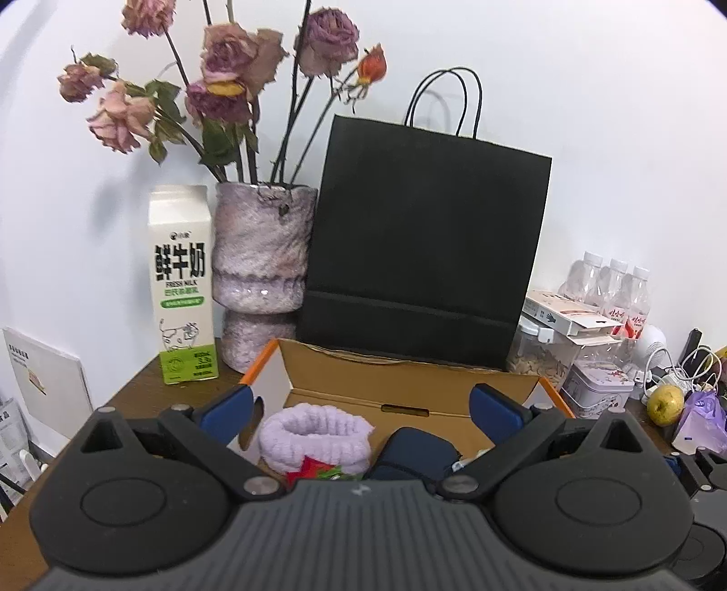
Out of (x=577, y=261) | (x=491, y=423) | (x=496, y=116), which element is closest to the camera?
(x=491, y=423)

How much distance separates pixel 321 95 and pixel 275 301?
29.2cm

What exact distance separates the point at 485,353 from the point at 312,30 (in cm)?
39.2

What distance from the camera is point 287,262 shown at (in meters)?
0.37

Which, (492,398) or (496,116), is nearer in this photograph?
(492,398)

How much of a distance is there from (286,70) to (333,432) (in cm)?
46.8

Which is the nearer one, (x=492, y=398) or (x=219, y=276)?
(x=492, y=398)

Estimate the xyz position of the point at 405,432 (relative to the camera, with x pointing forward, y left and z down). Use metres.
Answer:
(0.309, -0.042, 0.124)

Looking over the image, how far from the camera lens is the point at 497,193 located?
0.34 m

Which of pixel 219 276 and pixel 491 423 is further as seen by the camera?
pixel 219 276

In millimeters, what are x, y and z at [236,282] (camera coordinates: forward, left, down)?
(365, 141, -23)

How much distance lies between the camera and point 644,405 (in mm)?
430

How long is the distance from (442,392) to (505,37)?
518 millimetres

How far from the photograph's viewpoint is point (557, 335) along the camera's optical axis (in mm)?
372

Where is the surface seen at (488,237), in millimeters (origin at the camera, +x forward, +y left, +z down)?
(350, -138, -72)

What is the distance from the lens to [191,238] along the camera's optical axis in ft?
1.07

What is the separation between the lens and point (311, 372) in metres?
0.39

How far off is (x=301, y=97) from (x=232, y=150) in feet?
0.34

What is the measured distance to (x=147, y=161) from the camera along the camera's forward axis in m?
0.44

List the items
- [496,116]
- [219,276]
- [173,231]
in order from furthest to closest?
[496,116], [219,276], [173,231]

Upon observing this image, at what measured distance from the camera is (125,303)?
523 millimetres

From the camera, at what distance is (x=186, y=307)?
34.8 centimetres

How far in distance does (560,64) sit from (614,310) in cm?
40.3
